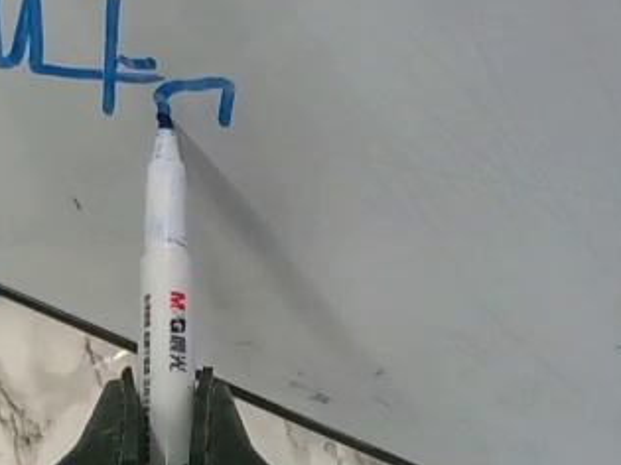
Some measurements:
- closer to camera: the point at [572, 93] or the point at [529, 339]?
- The point at [572, 93].
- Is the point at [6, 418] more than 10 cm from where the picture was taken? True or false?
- True.
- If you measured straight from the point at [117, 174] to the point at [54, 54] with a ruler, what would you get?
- Approx. 3.2 cm.
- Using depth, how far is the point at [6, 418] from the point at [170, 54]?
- Approx. 17.8 cm.
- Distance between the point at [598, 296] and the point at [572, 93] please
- Approx. 5.1 cm.
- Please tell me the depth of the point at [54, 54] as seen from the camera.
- Approx. 15.4 cm.
